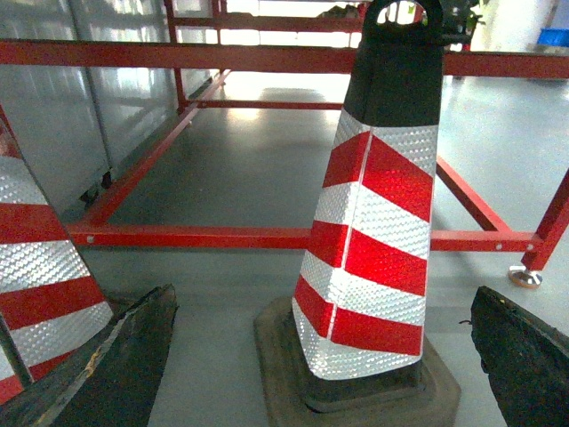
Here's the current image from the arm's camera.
Input: The surface at (161,97) or the red-and-white striped traffic cone at (374,222), which one's closer?
Output: the red-and-white striped traffic cone at (374,222)
Input: The surface at (462,182) or the surface at (524,391), which one's closer?
Output: the surface at (524,391)
Input: The surface at (388,138) or the surface at (535,376), which one's closer?
Output: the surface at (535,376)
Input: Distance, the red-and-white striped traffic cone at (374,222) to the surface at (388,138)?
Output: 11.5 centimeters
Input: What distance is the surface at (418,228) from the camera at?
Output: 51.3 centimeters
Input: What is the direct line distance between the surface at (524,391) and the surface at (161,97)?
Output: 195.7 centimeters
Input: Tell me how far into the scene the surface at (13,350) sits, measured from the camera.
Output: 44.4 centimeters
